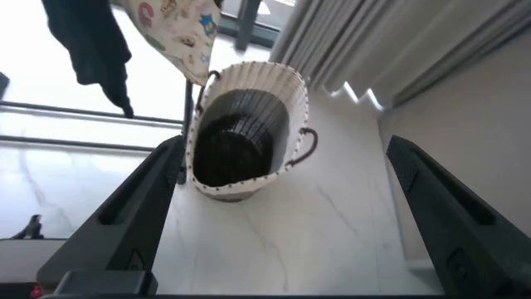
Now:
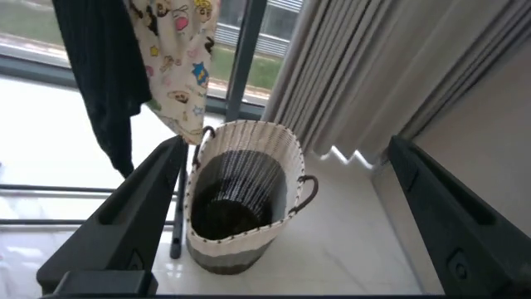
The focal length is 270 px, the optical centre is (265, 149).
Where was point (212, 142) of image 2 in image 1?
[217, 83]
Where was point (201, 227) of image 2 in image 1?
[205, 158]
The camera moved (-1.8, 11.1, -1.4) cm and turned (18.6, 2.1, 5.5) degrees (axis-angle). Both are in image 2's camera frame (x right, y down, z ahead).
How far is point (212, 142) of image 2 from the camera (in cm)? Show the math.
Match in image 1: (217, 83)
Lens distortion: small
Without the rotation = (217, 83) rotated by (-18.6, -2.1, -5.5) degrees = (206, 177)
Parallax in y = 177 - 142 = 35 px
Pixels from centre = 177 - 149 = 28 px
Depth = (focal length * move down - pixels from centre * move ahead) / parallax = (270 * 11.1 - 28 * (-1.4)) / 35 = (2997 - (-39.2)) / 35 = 3036.2 / 35 = 86.7 cm
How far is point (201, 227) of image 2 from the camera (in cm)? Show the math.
Match in image 1: (205, 158)
Lens distortion: small
Without the rotation = (205, 158) rotated by (-18.6, -2.1, -5.5) degrees = (195, 257)
Parallax in y = 257 - 227 = 30 px
Pixels from centre = 257 - 149 = 108 px
Depth = (focal length * move down - pixels from centre * move ahead) / parallax = (270 * 11.1 - 108 * (-1.4)) / 30 = (2997 - (-151.2)) / 30 = 3148.2 / 30 = 104.9 cm
